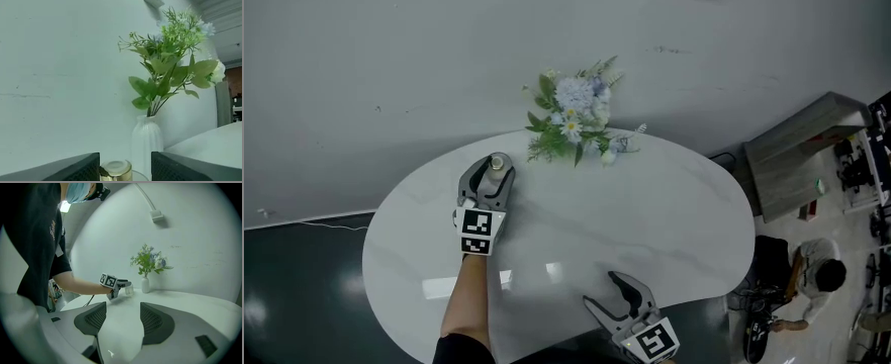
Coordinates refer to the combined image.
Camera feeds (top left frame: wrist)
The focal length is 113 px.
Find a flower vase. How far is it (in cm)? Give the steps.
Location: (147, 140)
Opposite edges: (130, 147), (163, 149)
Span in pixels = √((163 - 130)² + (149 - 147)²) = 33 px
Actual span ≈ 6.3 cm
Distance = focal length · actual span / span in pixels = 113 · 6.3 / 33 = 21.6 cm
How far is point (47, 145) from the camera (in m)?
0.16
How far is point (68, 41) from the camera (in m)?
0.20
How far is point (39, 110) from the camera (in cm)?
16.0
